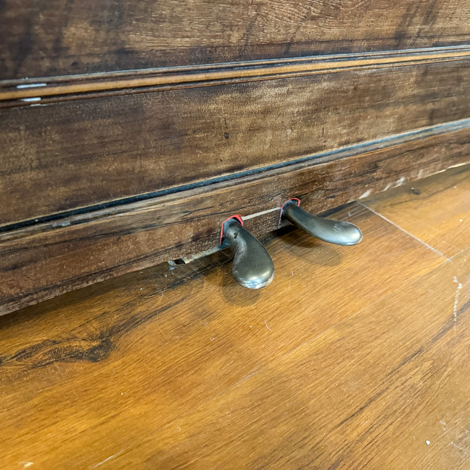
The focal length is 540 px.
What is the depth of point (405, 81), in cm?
66.9
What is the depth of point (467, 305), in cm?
64.9
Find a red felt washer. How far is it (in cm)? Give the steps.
Pixel: (283, 207)
Edges: (277, 227), (295, 197)
Apparent size = √((295 − 277)² + (227 − 197)²) = 35 px
True size ≈ 4.5 cm
Depth = focal length × true size ÷ apparent size = 540 × 4.5 ÷ 35 = 69.4 cm
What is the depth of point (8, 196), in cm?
50.6
